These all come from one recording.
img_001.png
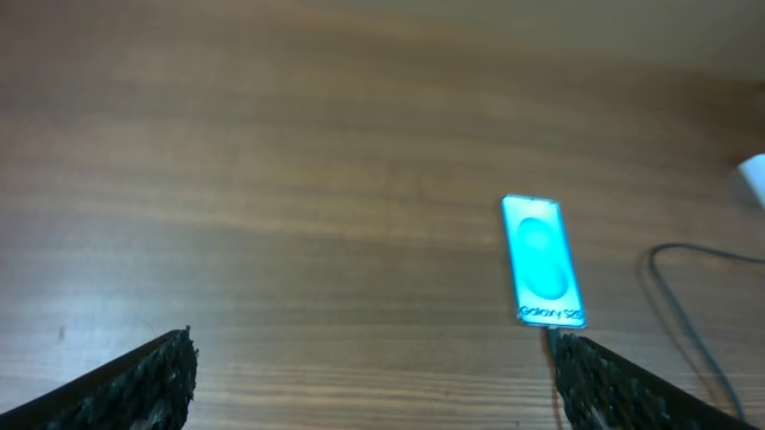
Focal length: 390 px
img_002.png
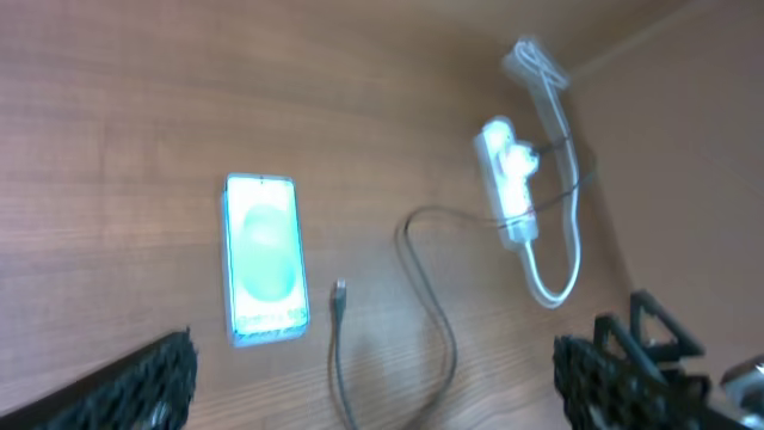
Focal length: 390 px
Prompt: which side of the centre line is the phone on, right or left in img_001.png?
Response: right

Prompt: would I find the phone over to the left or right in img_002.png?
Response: left

